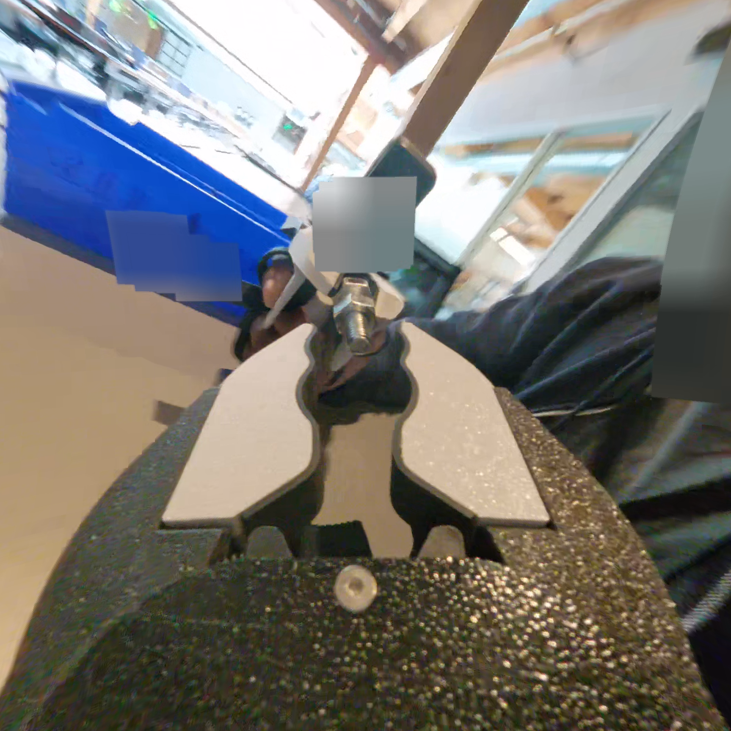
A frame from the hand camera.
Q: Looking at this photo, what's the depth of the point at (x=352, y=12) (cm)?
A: 468.0
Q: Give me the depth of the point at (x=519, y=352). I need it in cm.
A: 40.9
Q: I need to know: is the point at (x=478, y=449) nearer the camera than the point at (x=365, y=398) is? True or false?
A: true
